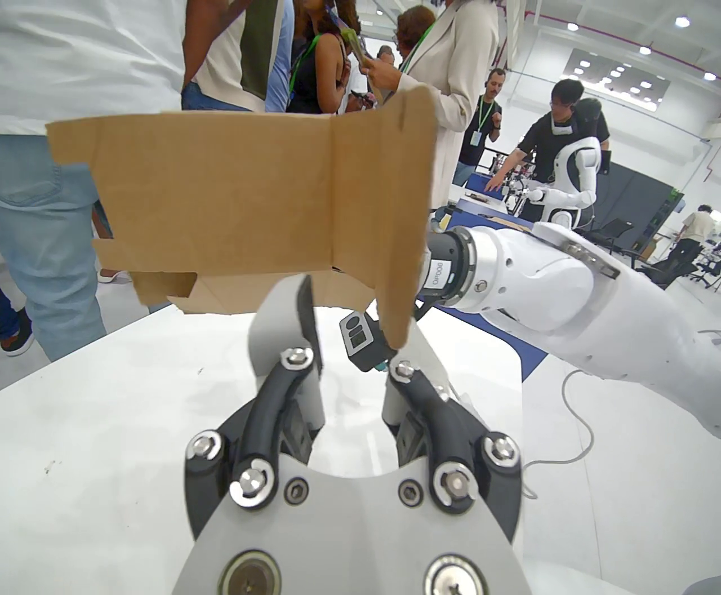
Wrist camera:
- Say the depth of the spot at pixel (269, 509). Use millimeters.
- 55 mm
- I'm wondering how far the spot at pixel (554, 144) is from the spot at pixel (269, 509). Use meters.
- 2.564 m
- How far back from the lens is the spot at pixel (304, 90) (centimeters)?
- 131.8 cm
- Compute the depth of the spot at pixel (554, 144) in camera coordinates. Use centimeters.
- 180.7 cm
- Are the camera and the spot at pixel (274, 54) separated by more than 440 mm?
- yes
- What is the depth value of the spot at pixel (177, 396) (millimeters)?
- 334 mm
